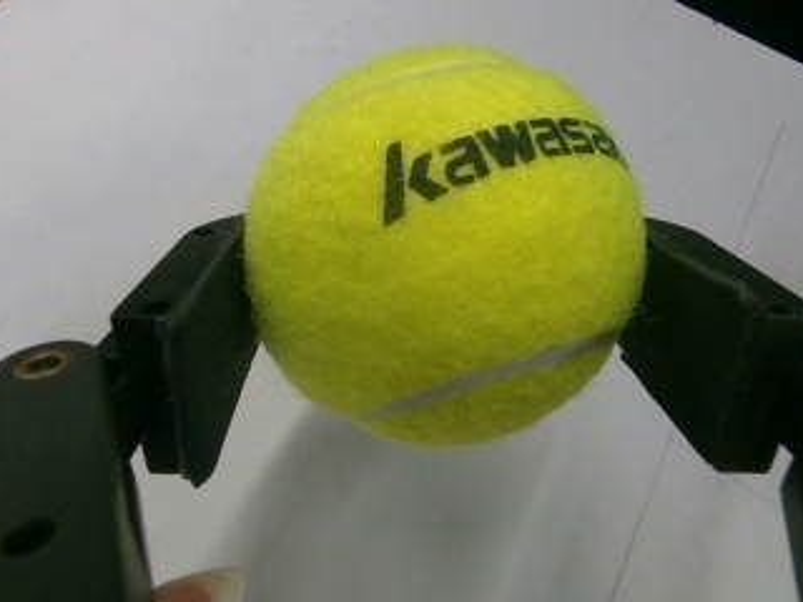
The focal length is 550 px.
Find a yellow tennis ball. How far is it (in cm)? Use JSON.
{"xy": [440, 237], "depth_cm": 7.2}
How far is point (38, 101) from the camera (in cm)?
19.9
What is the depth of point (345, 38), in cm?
24.3
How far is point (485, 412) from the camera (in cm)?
8.1
